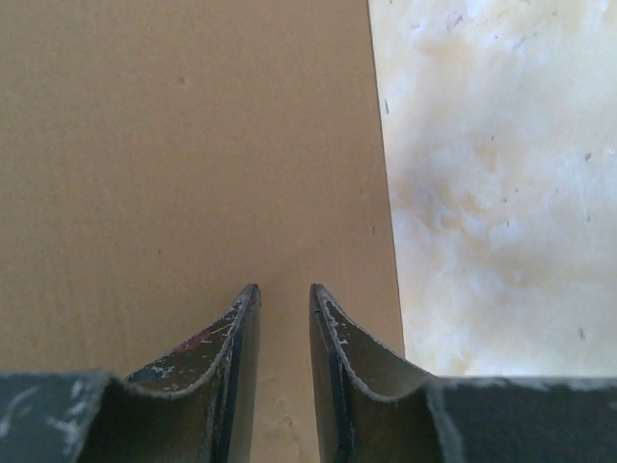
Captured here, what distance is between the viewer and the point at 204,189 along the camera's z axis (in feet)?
0.51

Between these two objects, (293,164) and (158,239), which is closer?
(158,239)

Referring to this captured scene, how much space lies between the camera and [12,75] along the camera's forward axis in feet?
0.40

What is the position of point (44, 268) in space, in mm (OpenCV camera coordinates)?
(-83, 12, 128)

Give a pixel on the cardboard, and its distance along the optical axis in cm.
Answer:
(128,145), 14.0 cm

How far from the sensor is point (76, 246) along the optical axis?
5.20 inches

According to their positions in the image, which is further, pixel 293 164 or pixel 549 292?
pixel 293 164

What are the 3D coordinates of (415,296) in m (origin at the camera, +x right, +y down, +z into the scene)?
(0.047, 0.029, 0.186)

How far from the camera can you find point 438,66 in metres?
0.16

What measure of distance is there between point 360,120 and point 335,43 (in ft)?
0.11

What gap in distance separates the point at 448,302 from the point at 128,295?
123 mm

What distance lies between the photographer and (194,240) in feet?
0.50

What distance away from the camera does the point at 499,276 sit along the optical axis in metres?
0.15

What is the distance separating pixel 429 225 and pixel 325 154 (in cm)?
5.3

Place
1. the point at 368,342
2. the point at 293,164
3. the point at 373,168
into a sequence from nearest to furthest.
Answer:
the point at 368,342 < the point at 293,164 < the point at 373,168

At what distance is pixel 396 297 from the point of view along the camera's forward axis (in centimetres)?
19.5

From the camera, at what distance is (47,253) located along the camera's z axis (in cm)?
12.8

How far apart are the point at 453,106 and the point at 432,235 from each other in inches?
2.01
